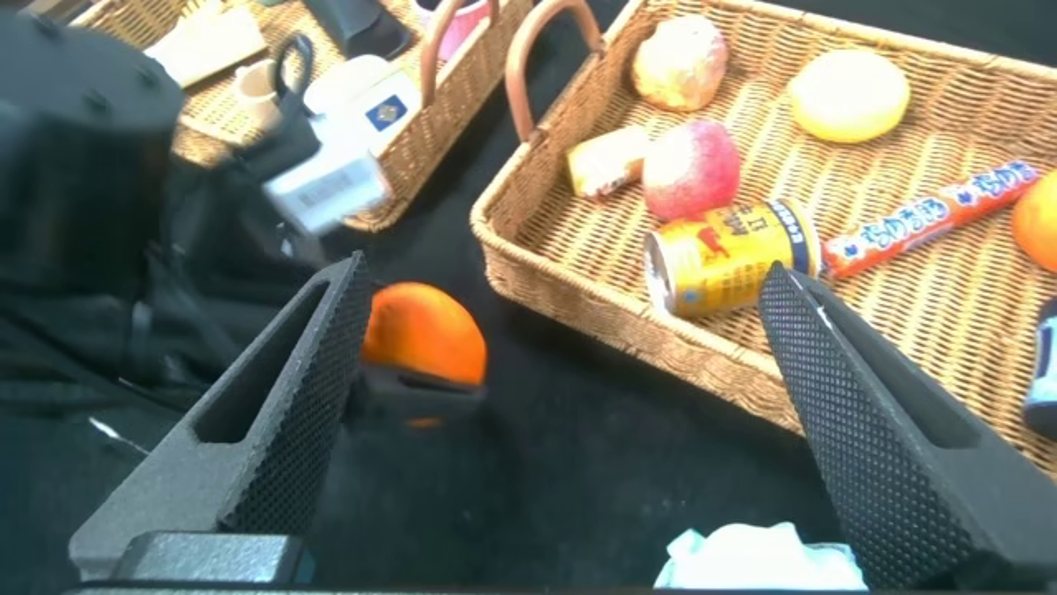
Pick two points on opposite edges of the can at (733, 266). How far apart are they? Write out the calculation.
True size ≈ 6.3 cm
Endpoints: (720, 208), (742, 305)
Size in the image = sqrt((742 - 720)^2 + (305 - 208)^2) = 99 px
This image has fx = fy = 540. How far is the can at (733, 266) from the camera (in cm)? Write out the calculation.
Depth = focal length * true size / size in the image = 540 * 6.3 / 99 = 34.4 cm
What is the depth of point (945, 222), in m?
0.359
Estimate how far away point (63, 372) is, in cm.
19.2
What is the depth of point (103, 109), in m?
0.142
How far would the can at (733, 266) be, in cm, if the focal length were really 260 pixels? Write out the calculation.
Depth = focal length * true size / size in the image = 260 * 6.3 / 99 = 16.5 cm
